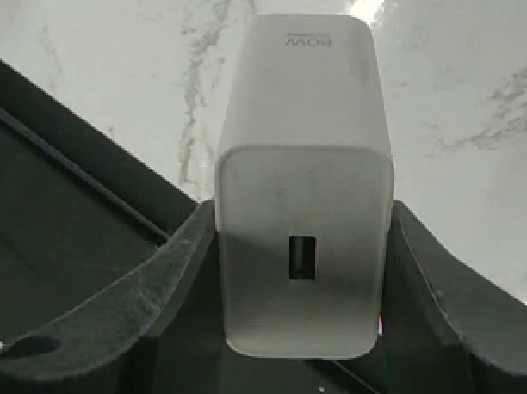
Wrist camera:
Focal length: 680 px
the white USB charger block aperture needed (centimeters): 3.2
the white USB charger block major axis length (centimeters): 7.4
